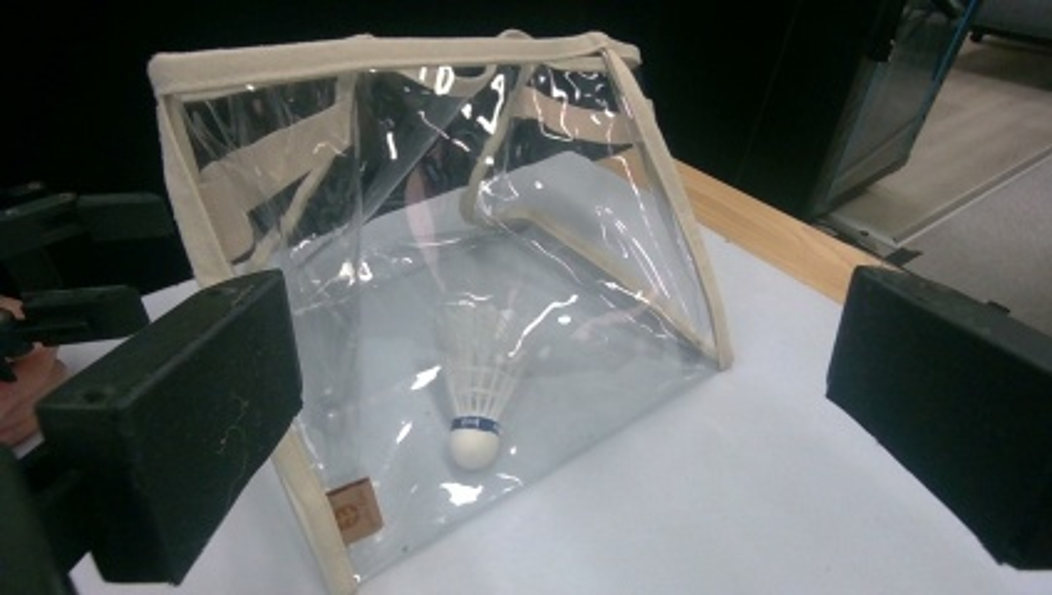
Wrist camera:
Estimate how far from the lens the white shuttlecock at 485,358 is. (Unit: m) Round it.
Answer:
0.34 m
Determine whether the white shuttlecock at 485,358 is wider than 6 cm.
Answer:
No
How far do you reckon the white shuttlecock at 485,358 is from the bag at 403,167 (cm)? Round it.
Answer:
14 cm
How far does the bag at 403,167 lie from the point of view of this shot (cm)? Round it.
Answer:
35 cm
